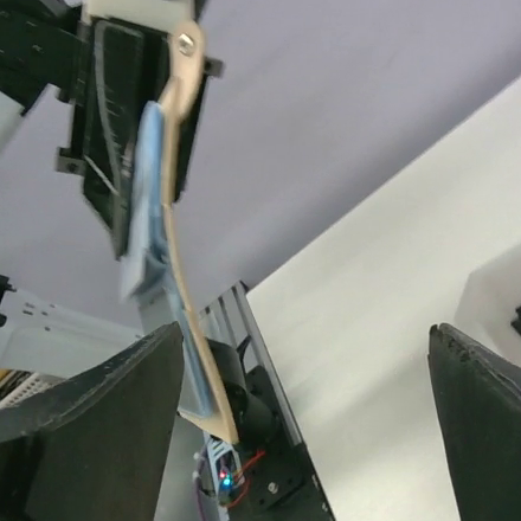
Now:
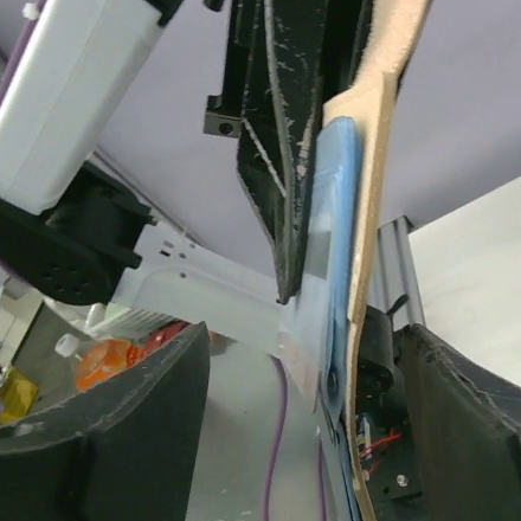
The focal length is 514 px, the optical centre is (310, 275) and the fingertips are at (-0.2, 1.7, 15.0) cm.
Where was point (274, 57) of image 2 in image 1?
[105, 108]
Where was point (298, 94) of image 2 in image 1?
[122, 128]
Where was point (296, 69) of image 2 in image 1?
[120, 115]
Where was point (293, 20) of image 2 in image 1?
[117, 87]
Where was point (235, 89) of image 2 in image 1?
[78, 139]
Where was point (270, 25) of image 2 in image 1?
[102, 89]
